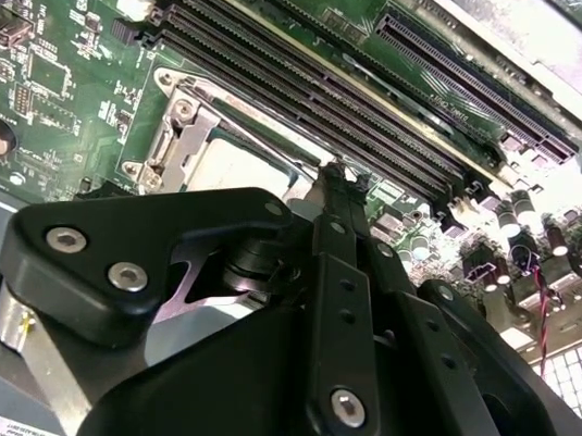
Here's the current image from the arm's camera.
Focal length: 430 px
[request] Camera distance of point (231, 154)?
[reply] It's 0.188 m away.
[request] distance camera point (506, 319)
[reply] Somewhere near 0.208 m.
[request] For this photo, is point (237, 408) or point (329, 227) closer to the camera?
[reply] Going with point (237, 408).
